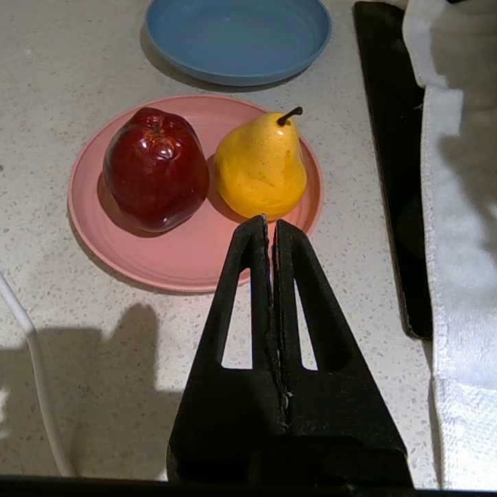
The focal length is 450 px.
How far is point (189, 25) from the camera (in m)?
0.509
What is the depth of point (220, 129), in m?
0.410
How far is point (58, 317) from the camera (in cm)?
31.5
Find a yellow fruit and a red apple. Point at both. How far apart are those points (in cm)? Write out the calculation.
Yellow fruit: pixel (257, 159), depth ~ 30.7 cm
Red apple: pixel (156, 177), depth ~ 29.0 cm
Gap across the image ~ 6.8 cm
Depth gap = 30.7 - 29.0 = 1.7 cm
Distance = sqrt(gap across the image**2 + depth gap**2) = sqrt(6.8**2 + 1.7**2) = 7.0 cm
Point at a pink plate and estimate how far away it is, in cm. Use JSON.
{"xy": [174, 259], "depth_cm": 33.7}
